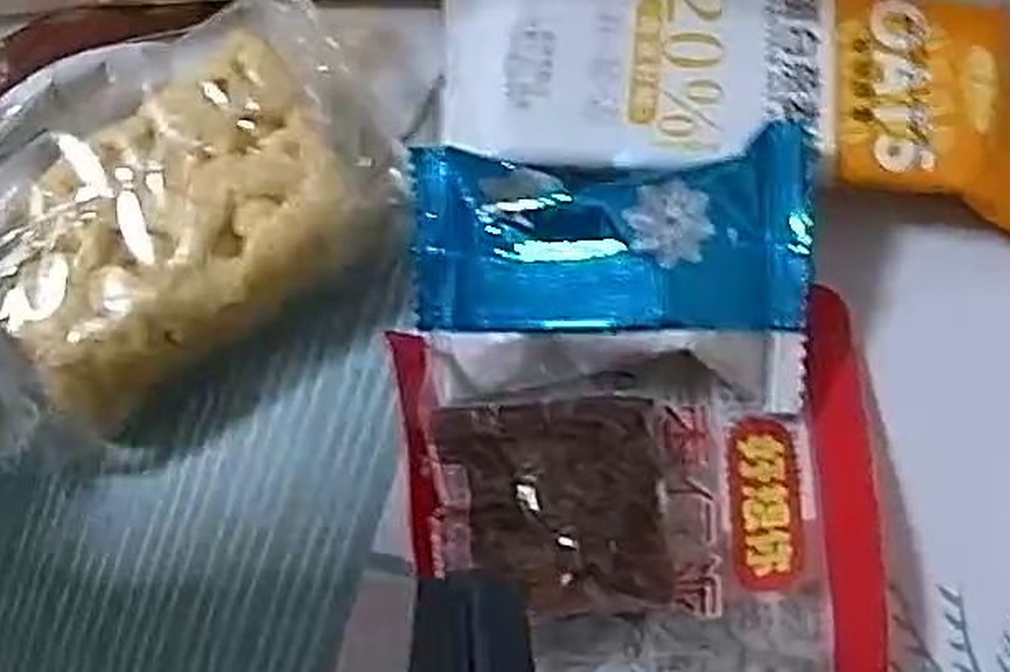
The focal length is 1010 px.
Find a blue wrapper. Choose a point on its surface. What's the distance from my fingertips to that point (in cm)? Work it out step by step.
Where the fingertips would meet: at (472, 622), depth ≈ 12.9 cm
Blue wrapper: at (518, 246), depth ≈ 18.1 cm
Ahead = object depth − fingertip depth = 18.1 − 12.9 = 5.2 cm
Right of the fingertips ≈ 0.9 cm
Down from the fingertips ≈ -5.4 cm
Distance = √(ahead² + right² + down²) = √(5.2² + 0.9² + (-5.4)²) = 7.6 cm
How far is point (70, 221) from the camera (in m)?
0.204
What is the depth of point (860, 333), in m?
0.186
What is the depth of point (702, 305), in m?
0.171
